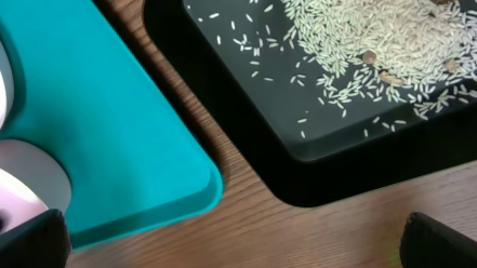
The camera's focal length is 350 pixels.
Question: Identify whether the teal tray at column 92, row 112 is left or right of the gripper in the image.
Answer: Left

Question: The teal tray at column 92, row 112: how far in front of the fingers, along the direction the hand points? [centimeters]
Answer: Around 21 cm

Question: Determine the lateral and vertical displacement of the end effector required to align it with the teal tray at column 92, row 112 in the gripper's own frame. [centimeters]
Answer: Left by 13 cm; down by 7 cm

